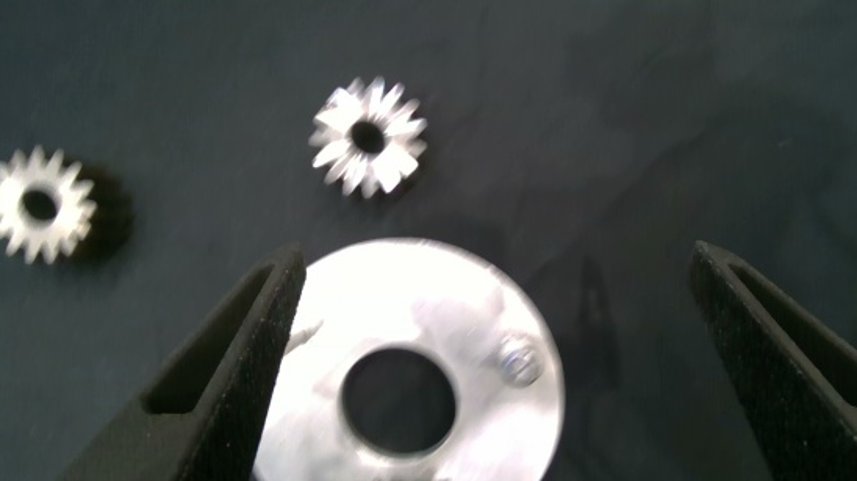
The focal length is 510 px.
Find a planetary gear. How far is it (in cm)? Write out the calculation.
Position in the image: (41, 208)
Edge pixels: (18, 248), (63, 158)
Apparent span = √((63 − 18)² + (248 − 158)²) = 101 px
True span ≈ 4.2 cm
Depth = focal length × true span ÷ apparent span = 510 × 4.2 ÷ 101 = 21.2 cm
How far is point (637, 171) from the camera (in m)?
0.218
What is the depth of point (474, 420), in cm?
21.7
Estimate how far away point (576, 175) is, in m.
0.218
